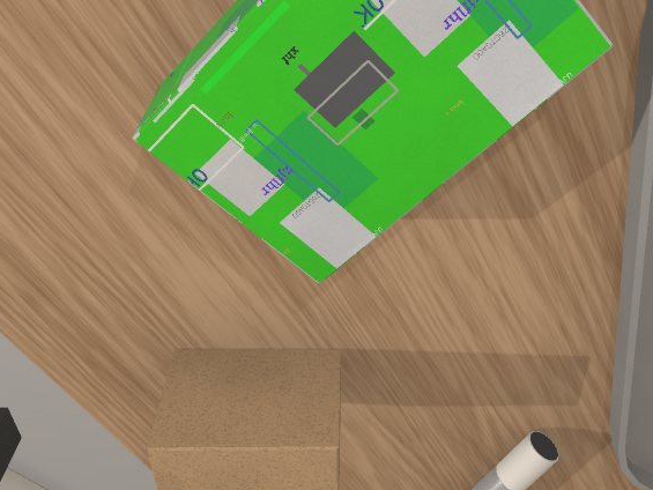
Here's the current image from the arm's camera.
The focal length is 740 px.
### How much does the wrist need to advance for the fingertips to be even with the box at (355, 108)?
5.3 in.

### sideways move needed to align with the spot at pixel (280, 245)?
Left by 1.4 in.

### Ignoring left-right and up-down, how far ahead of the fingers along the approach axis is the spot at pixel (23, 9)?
6.8 in.

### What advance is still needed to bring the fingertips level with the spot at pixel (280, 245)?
5.2 in.

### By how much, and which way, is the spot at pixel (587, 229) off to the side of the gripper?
Right by 3.2 in.

